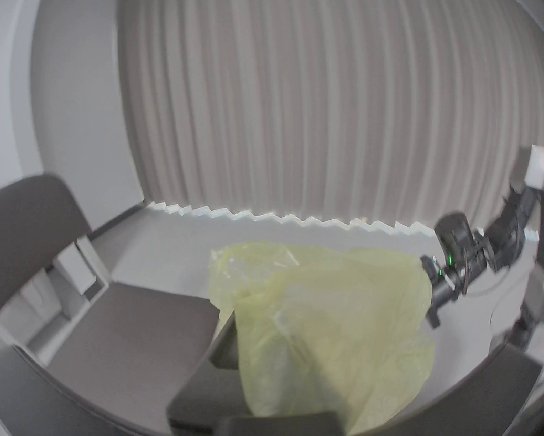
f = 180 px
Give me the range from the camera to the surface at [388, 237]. 1.306 metres
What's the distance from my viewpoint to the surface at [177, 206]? 1.786 metres
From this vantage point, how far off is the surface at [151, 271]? 0.999 metres
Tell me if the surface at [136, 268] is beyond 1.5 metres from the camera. no
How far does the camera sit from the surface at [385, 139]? 1.081 metres
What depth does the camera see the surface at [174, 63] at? 1.042 metres
